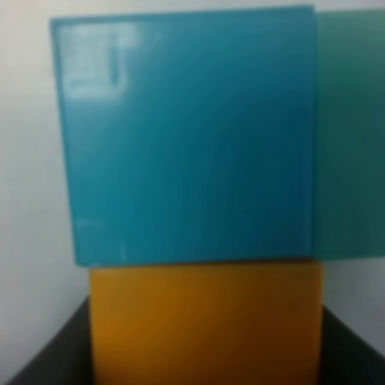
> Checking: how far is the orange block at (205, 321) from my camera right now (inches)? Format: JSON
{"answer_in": 3.6}
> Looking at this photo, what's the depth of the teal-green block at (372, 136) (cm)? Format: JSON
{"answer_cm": 8.8}
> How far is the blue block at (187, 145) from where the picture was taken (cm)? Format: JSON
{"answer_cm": 8.2}
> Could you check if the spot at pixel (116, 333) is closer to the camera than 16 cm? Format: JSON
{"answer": true}
